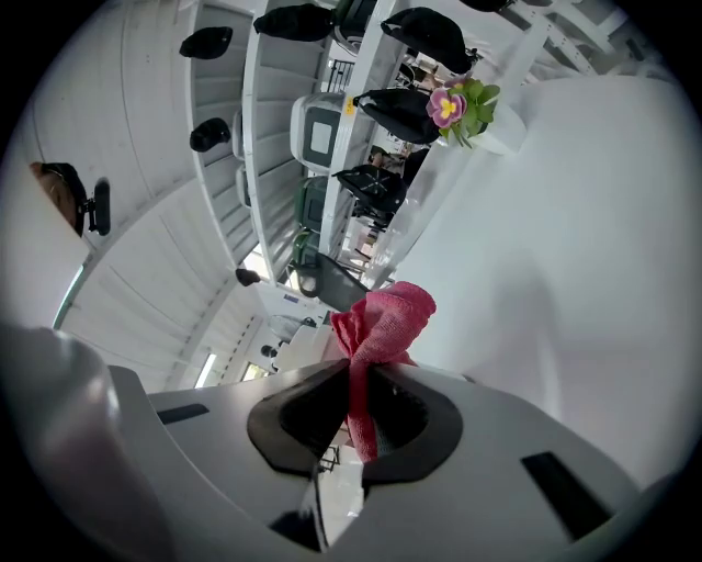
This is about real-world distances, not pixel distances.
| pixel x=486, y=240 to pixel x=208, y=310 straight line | 3.45 m |
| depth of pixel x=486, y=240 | 0.21 m |
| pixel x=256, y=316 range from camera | 4.09 m |
